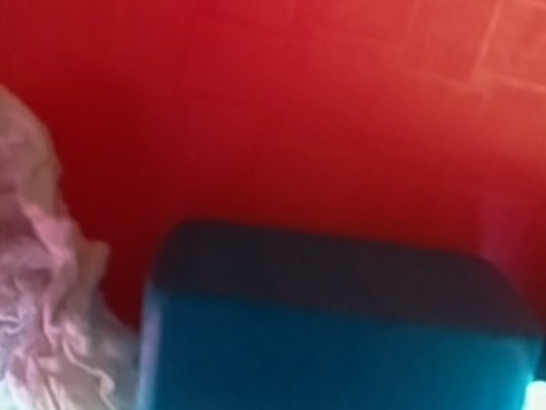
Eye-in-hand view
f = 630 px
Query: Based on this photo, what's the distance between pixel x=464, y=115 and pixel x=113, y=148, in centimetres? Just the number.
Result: 3.8
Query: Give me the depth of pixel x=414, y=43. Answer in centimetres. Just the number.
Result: 6.6
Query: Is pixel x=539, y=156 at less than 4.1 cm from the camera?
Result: nope
